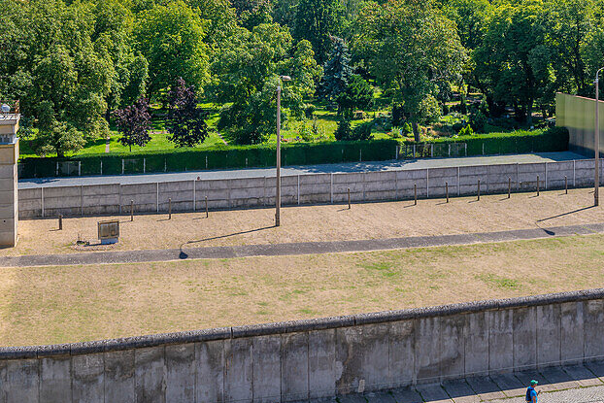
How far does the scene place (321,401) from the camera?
72.2 ft

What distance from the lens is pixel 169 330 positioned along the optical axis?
83.1 ft

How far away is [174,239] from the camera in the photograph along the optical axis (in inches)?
1402

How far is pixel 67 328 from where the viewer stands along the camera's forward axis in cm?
2523

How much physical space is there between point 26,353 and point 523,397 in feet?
43.5

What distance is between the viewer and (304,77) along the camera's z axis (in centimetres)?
5917

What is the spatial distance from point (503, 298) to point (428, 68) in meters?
34.2

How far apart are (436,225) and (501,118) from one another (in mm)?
32614

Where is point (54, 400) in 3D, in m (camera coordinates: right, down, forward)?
(-6.19, 4.97, 20.29)

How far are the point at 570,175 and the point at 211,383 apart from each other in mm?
31061

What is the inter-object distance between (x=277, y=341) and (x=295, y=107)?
38.5 meters

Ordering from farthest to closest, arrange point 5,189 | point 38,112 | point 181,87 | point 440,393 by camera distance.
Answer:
point 181,87 → point 38,112 → point 5,189 → point 440,393

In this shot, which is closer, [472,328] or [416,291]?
[472,328]

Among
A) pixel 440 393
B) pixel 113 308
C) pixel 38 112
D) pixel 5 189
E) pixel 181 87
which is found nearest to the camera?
pixel 440 393

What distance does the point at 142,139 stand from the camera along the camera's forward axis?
58.0 metres

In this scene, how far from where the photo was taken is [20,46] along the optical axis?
165 ft

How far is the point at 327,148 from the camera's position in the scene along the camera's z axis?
182 ft

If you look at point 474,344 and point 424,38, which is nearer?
point 474,344

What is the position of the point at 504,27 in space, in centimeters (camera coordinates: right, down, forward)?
(1702, -1460, 6530)

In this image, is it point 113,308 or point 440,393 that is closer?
point 440,393

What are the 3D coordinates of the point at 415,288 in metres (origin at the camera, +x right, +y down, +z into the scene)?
(4.14, 3.18, 29.08)

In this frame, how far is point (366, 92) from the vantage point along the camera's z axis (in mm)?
75551

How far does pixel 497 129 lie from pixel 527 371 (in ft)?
146
